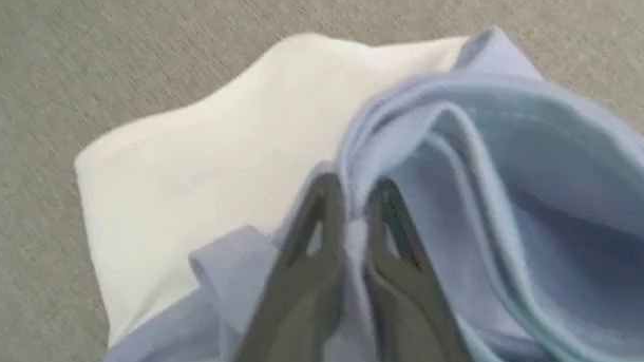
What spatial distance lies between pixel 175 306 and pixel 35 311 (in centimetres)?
6.0

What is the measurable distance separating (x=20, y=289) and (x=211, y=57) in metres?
0.12

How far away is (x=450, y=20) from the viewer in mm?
234

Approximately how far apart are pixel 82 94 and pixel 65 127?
0.051 feet

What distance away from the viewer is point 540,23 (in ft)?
0.78

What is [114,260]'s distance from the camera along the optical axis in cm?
20.4

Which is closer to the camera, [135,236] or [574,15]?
[135,236]

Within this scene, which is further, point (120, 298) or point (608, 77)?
point (608, 77)

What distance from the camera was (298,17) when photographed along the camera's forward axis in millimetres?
229

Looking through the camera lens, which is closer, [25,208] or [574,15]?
[25,208]

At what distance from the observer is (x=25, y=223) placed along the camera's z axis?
0.21m

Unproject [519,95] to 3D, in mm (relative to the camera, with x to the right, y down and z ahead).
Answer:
(47, -20, 123)

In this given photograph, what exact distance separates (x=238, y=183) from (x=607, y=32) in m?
0.18

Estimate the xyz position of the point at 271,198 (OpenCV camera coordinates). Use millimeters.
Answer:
(-20, 7, 210)

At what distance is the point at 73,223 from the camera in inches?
8.23

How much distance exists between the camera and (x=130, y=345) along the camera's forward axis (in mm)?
190

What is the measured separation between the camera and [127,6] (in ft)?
0.75

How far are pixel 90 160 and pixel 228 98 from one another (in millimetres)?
61

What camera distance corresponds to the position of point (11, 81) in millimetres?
221

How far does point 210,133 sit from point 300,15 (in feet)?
0.22

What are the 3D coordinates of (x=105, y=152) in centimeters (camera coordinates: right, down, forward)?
(-8.7, -1.2, 21.2)
